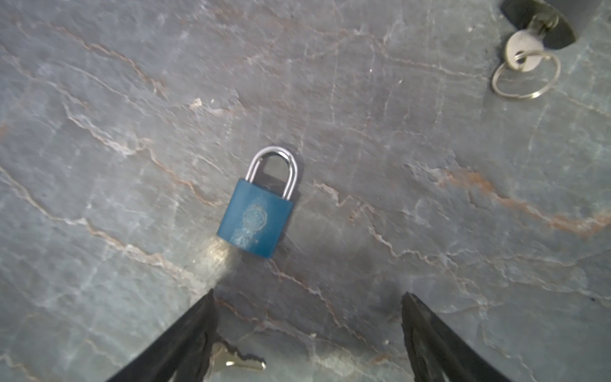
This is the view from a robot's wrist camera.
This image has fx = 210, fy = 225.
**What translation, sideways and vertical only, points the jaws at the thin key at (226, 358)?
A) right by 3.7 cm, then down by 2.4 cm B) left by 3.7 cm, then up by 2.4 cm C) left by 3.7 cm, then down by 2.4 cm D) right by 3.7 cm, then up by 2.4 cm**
C)

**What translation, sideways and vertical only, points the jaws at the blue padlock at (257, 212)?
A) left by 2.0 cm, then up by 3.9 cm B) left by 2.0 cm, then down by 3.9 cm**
A)

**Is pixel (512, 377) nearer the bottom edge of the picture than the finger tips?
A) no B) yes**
B)

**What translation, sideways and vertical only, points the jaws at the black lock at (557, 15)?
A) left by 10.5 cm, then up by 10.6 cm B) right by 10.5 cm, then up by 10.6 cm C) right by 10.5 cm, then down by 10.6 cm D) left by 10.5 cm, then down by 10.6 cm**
B)

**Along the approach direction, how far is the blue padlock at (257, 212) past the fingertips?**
1.2 cm

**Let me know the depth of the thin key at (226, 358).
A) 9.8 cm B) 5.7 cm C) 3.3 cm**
A)

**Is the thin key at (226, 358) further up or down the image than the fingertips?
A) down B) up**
A)

